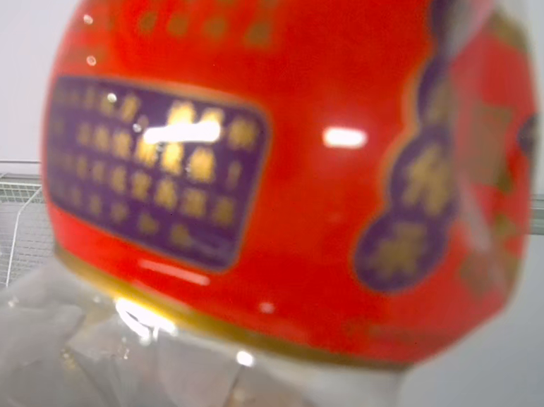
Point (36, 143) lies at roughly 61.5 centimetres from the camera.
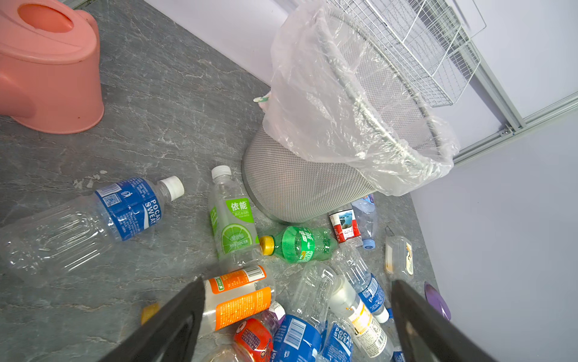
Point (468, 214) lies at roughly 73.0 centimetres from the camera.
